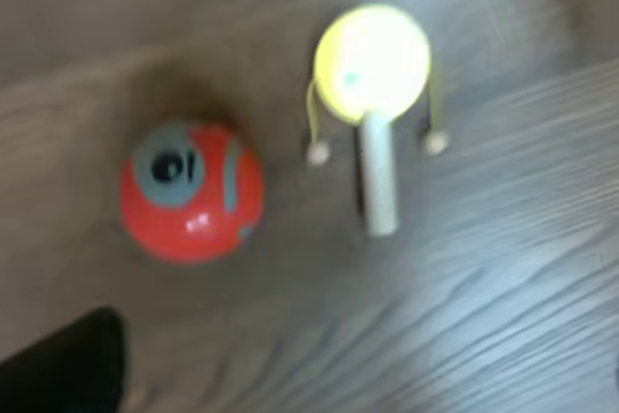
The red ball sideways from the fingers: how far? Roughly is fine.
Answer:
7 centimeters left.
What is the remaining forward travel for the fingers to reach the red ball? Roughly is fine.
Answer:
About 11 centimeters along the axis.
